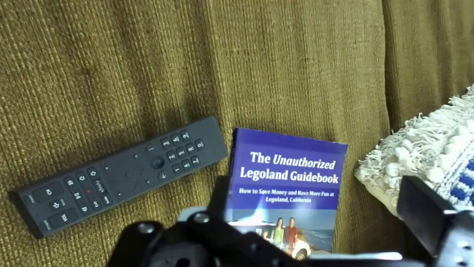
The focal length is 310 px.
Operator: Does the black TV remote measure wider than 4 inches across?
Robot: No
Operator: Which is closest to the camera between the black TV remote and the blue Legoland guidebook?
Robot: black TV remote
